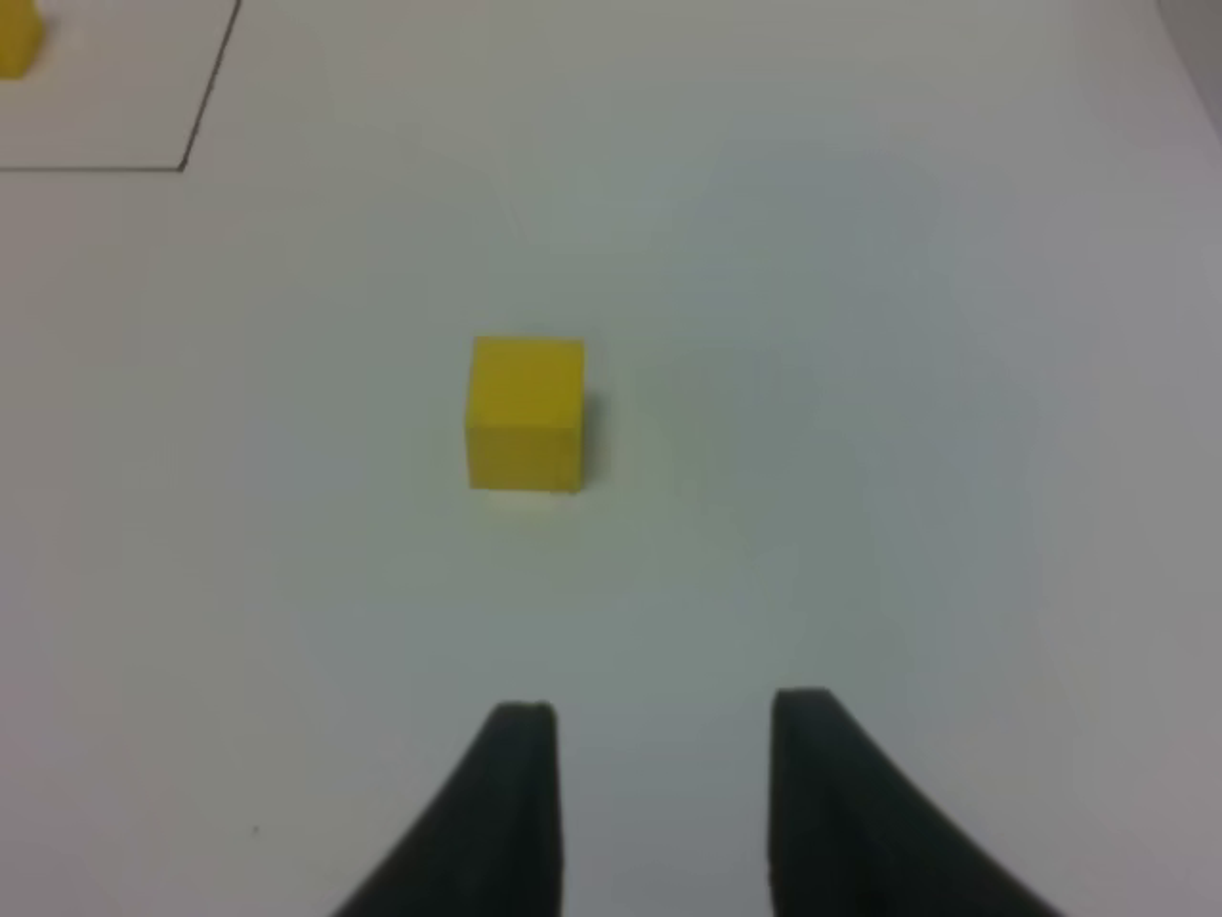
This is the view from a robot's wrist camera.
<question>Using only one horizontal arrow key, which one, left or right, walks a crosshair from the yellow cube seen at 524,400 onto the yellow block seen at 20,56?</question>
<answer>left</answer>
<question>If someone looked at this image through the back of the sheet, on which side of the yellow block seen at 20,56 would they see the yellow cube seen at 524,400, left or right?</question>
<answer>left</answer>
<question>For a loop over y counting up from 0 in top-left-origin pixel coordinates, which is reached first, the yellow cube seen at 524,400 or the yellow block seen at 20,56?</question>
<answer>the yellow block</answer>
